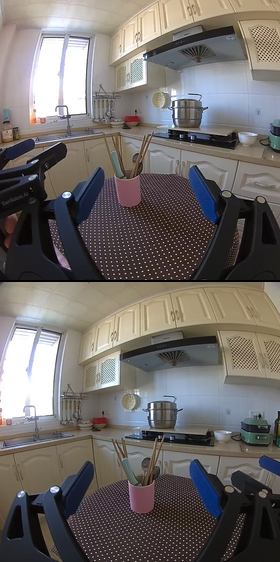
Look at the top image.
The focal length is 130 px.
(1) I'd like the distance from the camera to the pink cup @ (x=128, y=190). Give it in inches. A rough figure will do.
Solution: about 16 in
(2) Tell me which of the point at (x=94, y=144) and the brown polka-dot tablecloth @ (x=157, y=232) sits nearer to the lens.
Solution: the brown polka-dot tablecloth @ (x=157, y=232)
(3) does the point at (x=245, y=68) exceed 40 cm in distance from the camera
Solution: yes
